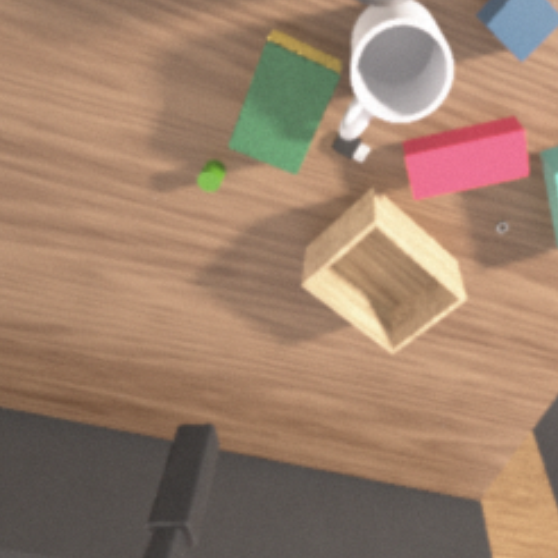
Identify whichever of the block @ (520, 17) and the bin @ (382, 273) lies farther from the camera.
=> the bin
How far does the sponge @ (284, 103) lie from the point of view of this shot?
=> 0.417 m
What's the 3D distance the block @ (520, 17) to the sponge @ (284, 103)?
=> 0.177 m
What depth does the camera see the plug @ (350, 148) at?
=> 0.465 m
